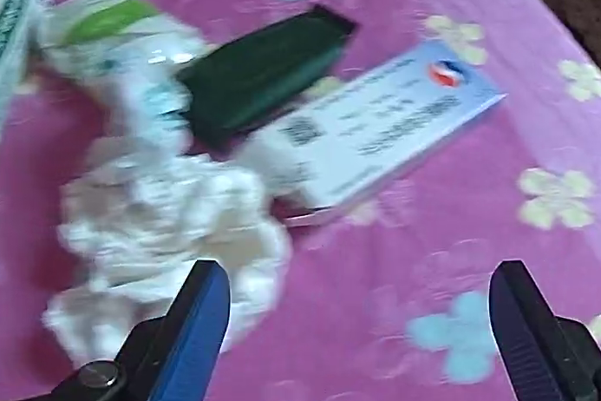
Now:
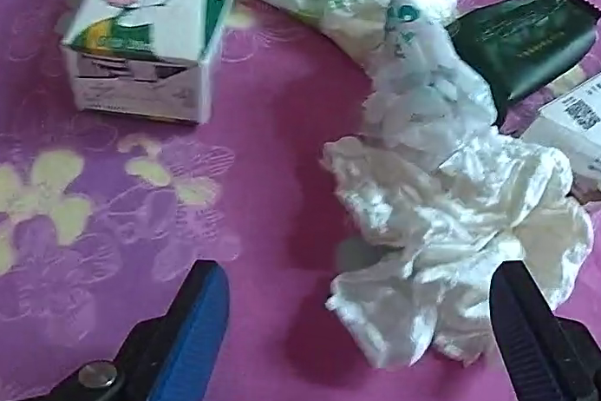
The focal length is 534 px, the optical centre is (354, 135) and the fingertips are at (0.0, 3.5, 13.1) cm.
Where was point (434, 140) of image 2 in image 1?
[125, 173]
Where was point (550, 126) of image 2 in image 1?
[259, 147]
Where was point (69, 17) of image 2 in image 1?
out of view
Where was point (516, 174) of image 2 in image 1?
[185, 196]
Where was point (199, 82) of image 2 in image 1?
out of view
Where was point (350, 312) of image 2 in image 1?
[60, 323]
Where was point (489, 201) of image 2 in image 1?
[162, 223]
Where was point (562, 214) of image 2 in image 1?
[249, 231]
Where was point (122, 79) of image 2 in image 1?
out of view
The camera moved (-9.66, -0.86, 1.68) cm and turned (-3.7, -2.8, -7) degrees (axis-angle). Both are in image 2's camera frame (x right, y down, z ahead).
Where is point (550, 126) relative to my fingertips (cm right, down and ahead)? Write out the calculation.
In image 1: (259, 147)
Lens distortion: small
Corrected for the turn = (259, 147) rotated by (3.7, 2.8, 7) degrees = (287, 103)
Disparity in x = 287 - 550 = -263 px
Pixels from centre = 287 - 354 = -67 px
Depth = (focal length · move right - pixels from centre · move ahead) / disparity = (534 · (-9.66) - (-67) · 1.68) / (-263) = (-5158.44 - (-112.56)) / (-263) = -5045.88 / (-263) = 19.2 cm
Right of the camera ≈ 7.4 cm
Down from the camera ≈ -0.3 cm
From the fingertips = (right, down, depth) - fingertips = (7.4, -0.3, 19.2) - (0.0, 3.5, 13.1) = (7.4, -3.8, 6.1) cm
Is that point where the fingertips would close? no
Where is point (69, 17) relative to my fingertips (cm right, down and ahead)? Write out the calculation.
In image 1: out of view, so can't triangulate
Depth ≈ 19.9 cm
Right of the camera ≈ -12.1 cm
Down from the camera ≈ -5.0 cm
From the fingertips = (right, down, depth) - fingertips = (-12.1, -5.0, 19.9) - (0.0, 3.5, 13.1) = (-12.1, -8.5, 6.8) cm
Is that point where the fingertips would close? no
